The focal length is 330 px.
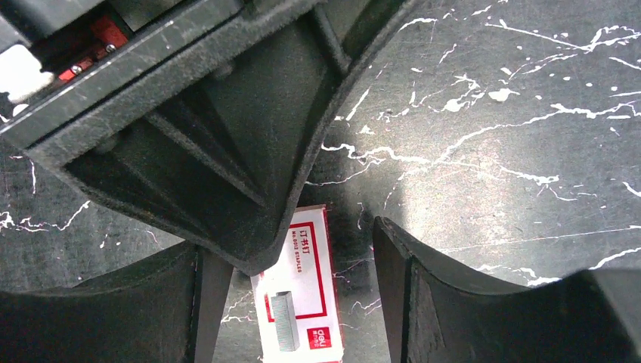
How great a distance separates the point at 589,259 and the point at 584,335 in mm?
156

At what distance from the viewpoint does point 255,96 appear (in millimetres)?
82

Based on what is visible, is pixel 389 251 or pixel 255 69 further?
pixel 389 251

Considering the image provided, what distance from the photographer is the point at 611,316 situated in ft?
0.108

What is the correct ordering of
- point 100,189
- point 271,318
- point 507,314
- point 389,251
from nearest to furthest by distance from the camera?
point 507,314 → point 100,189 → point 389,251 → point 271,318

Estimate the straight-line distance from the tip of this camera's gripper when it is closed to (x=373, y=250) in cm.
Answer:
3.7

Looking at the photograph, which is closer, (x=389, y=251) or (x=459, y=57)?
(x=389, y=251)

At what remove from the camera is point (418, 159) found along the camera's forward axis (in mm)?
155

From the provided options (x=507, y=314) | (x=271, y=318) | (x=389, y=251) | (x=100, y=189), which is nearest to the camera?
(x=507, y=314)

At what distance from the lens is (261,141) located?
90mm

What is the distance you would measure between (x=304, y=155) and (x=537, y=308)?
0.211 feet

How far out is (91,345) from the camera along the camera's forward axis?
5.6 centimetres

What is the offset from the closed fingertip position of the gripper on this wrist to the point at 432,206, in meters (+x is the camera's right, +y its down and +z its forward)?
(0.061, -0.007, 0.007)

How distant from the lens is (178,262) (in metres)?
0.090

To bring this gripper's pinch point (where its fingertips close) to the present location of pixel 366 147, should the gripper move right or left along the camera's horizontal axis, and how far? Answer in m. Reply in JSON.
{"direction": "right", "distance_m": 0.029}

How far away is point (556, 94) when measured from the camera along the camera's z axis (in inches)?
5.90

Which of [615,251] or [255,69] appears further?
[615,251]

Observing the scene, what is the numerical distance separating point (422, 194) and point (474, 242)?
3.4cm

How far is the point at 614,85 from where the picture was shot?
149 mm

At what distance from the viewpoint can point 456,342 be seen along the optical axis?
0.203 ft

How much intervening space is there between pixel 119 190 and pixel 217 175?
0.079 ft

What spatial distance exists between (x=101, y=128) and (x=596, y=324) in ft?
0.261

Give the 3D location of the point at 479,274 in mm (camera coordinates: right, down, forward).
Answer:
(39, 22, 79)

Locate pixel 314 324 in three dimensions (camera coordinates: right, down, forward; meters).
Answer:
(-0.003, 0.063, 0.148)

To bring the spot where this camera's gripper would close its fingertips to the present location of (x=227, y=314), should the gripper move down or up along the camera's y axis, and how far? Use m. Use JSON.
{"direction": "down", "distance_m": 0.048}

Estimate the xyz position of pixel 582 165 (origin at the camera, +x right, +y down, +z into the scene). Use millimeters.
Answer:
(122, -9, 152)

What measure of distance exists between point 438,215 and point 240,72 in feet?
0.383
